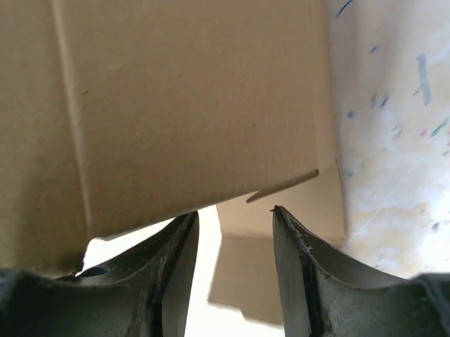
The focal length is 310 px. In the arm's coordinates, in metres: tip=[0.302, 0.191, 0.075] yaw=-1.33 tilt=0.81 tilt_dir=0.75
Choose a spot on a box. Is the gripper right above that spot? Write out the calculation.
Box: at (138, 110)
Going straight down, the gripper lands at: (278, 186)
Error right in the picture ≈ -0.006 m
Error up in the picture ≈ 0.049 m
Picture right, in the arm's axes = (cos(yaw), sin(yaw)) = (cos(-1.33), sin(-1.33)) = (0.238, -0.971)
Picture up, in the arm's axes = (-sin(yaw), cos(yaw)) = (0.971, 0.238)
Move = error right · picture right + error up · picture up = -0.006 · (0.238, -0.971) + 0.049 · (0.971, 0.238) = (0.046, 0.017) m
Goal = tip + move = (0.302, 0.191) + (0.046, 0.017) = (0.348, 0.208) m
Distance to move = √(0.046² + 0.017²) = 0.049 m
Lined up (within 0.02 m)? 0.049 ≥ 0.02, so no
